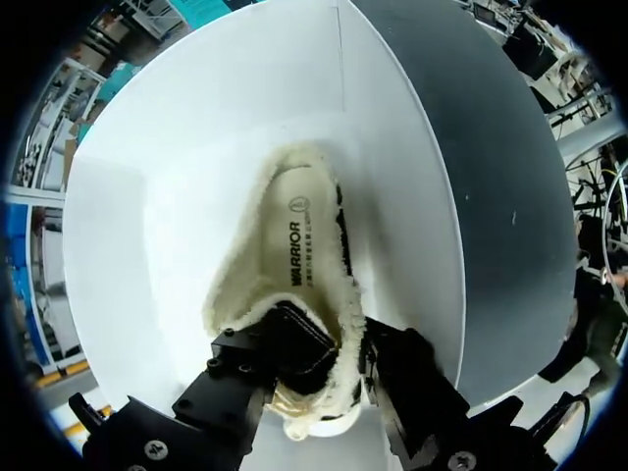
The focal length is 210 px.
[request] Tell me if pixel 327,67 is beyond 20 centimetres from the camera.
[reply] no
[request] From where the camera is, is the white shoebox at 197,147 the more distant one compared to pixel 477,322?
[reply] yes
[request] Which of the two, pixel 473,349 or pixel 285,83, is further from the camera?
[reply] pixel 473,349
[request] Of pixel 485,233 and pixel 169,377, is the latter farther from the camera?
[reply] yes
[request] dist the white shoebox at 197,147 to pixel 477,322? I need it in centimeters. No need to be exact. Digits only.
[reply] 37
